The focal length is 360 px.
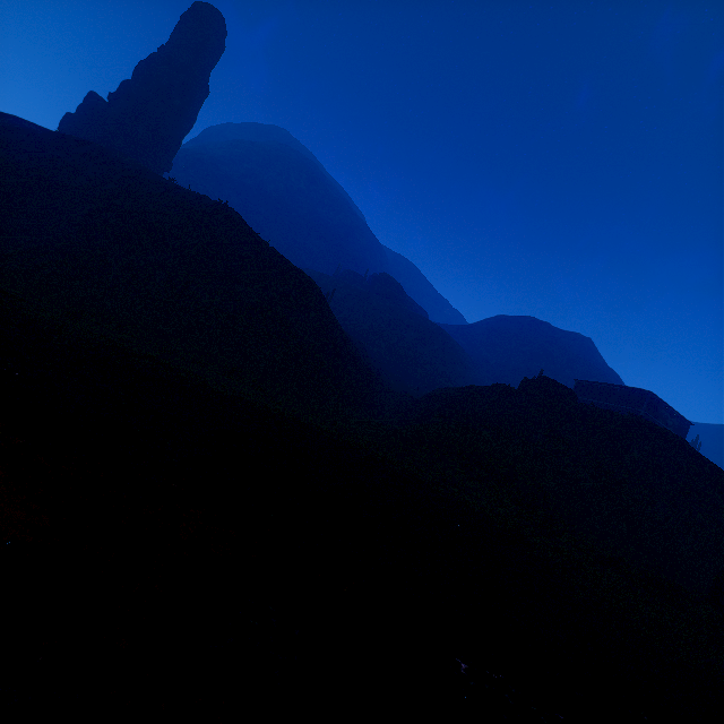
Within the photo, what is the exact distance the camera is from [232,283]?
2594cm

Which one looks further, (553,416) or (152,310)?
(553,416)

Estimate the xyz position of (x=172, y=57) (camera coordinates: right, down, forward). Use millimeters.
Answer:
(-25599, -41188, 48906)

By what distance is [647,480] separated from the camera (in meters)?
21.2

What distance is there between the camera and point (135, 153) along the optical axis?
156 feet

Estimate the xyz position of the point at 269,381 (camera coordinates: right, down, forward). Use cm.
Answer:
(-572, 123, 2245)

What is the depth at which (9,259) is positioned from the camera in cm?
1980

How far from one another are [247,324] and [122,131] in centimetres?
4017

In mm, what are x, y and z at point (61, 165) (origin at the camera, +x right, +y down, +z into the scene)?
(-25435, -16621, 30656)

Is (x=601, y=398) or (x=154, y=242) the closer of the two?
(x=154, y=242)

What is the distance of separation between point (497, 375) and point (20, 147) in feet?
243

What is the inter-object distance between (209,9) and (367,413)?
2422 inches

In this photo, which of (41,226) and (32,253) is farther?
(41,226)

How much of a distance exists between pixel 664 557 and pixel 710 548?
3.44 metres

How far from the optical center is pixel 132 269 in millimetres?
22594

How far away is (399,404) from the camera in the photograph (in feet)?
119

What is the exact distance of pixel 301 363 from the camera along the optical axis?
25.8 metres

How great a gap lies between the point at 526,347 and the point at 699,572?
2626 inches

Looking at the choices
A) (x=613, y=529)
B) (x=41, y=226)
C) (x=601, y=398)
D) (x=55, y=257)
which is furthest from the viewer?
(x=601, y=398)

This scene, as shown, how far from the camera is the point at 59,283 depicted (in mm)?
19281

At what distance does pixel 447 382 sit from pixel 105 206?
47405 mm

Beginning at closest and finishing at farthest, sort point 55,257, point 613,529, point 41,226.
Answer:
point 613,529, point 55,257, point 41,226

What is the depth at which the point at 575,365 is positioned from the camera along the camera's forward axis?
249ft
